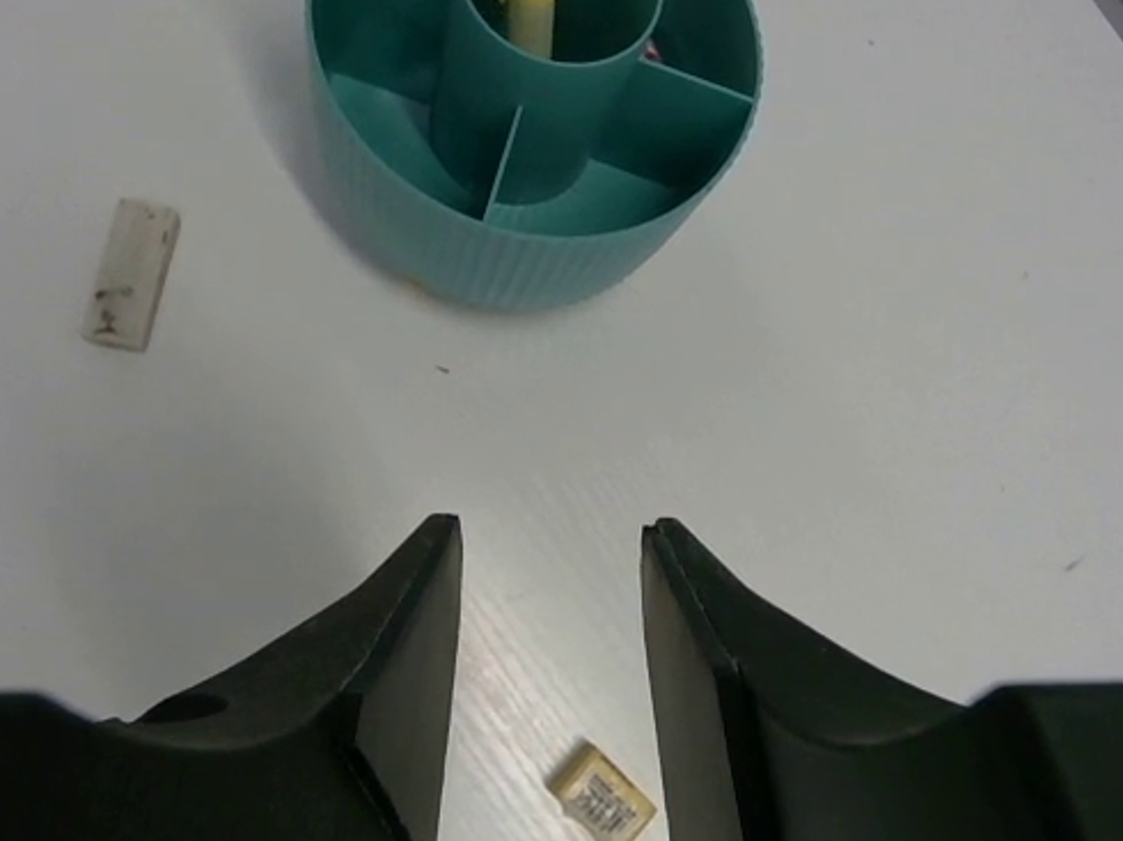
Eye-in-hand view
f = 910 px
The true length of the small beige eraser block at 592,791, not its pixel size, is 0.035 m.
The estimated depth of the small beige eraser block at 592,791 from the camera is 0.322 m.
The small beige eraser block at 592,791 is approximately 0.022 m in width.
